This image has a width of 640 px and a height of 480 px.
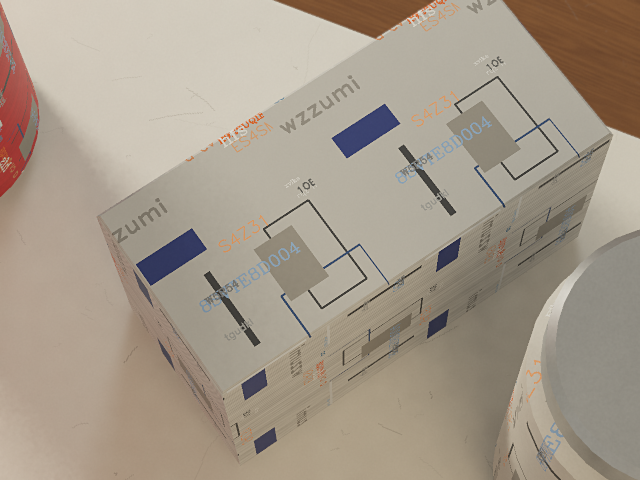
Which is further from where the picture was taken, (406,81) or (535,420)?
(406,81)

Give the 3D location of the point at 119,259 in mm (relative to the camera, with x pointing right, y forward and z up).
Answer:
(-53, 464, -5)

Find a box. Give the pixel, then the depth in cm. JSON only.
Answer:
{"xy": [357, 216], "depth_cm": 44.9}

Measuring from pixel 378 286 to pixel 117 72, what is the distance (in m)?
0.148

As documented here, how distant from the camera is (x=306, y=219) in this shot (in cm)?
44.8

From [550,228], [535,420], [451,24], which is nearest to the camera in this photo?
[535,420]

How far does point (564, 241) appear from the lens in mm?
522

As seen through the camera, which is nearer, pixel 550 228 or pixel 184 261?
pixel 184 261

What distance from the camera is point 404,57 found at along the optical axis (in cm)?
46.4

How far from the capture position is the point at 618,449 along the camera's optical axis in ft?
1.235

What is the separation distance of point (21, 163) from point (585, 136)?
174 mm

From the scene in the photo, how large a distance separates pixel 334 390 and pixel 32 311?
0.095 metres

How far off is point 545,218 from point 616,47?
2.983 feet

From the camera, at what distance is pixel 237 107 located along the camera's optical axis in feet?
1.787

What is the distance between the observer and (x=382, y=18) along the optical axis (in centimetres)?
137.9

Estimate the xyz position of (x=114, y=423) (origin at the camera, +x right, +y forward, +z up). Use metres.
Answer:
(-0.060, 0.511, -0.053)

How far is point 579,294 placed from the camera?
1.275 feet

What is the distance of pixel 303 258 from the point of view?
0.445 metres
